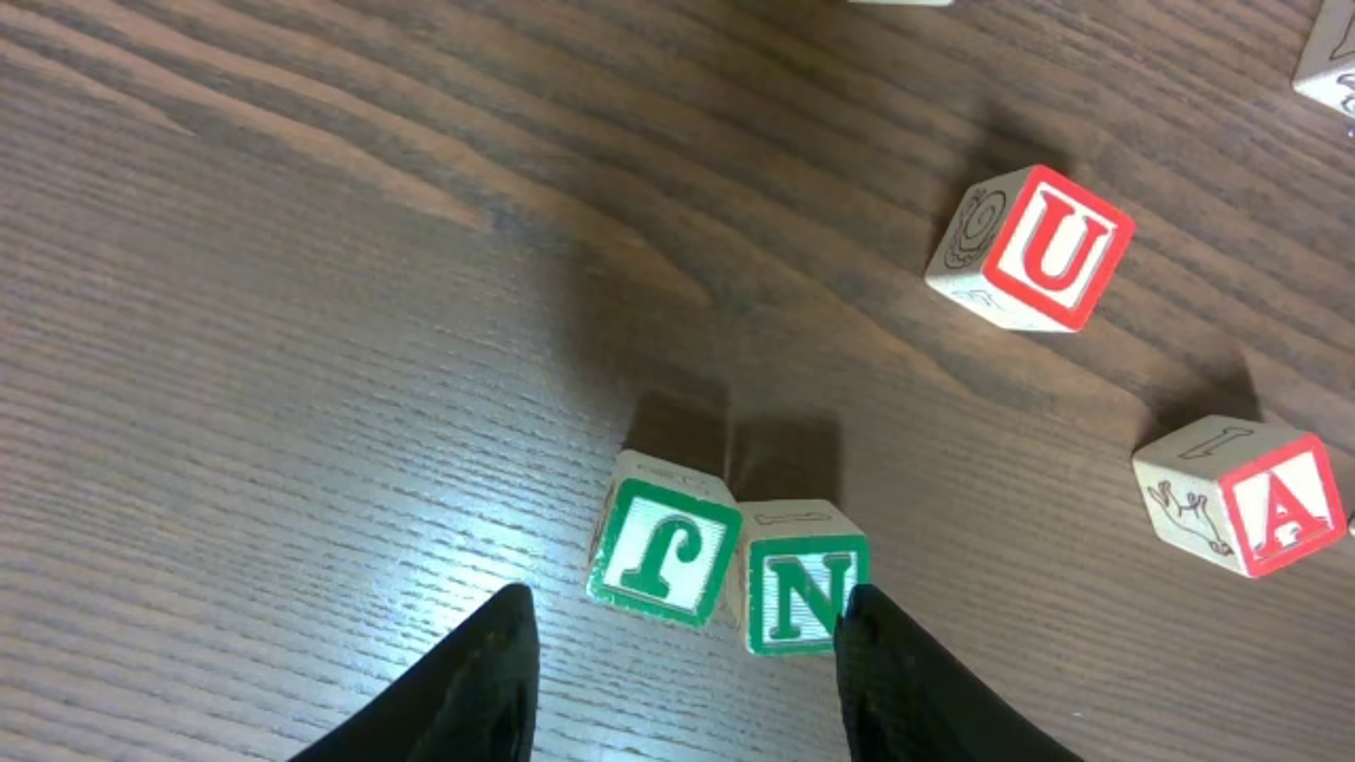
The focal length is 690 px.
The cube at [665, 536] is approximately 3 cm in width.
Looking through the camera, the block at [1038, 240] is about 16 cm away.
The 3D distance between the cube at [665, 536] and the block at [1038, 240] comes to 11 cm.
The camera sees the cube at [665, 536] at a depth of 16 cm.
